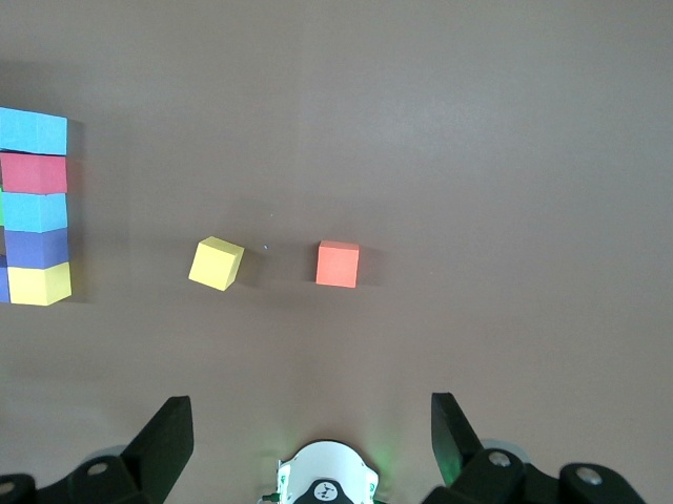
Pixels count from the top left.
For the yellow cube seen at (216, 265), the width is 7 centimetres.
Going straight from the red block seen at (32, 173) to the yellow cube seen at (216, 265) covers 31 centimetres.
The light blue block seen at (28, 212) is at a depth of 63 centimetres.
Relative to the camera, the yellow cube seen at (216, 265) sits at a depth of 63 centimetres.
